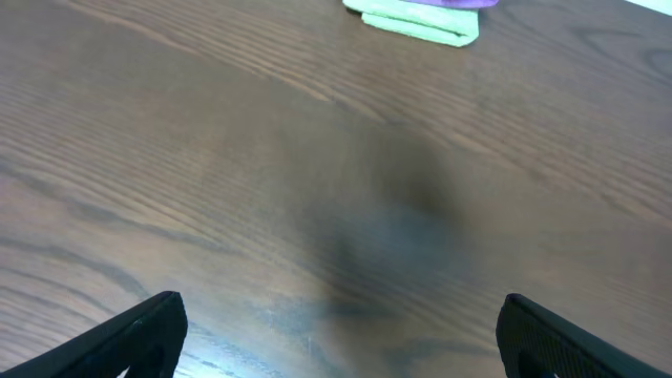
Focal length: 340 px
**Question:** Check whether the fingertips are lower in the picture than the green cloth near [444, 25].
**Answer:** yes

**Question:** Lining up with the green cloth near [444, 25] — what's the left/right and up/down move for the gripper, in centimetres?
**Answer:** 12.4 centimeters to the right, 7.0 centimeters up

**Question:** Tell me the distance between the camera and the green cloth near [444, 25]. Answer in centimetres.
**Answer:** 39.7 centimeters

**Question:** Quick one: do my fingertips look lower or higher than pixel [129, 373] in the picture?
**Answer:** higher

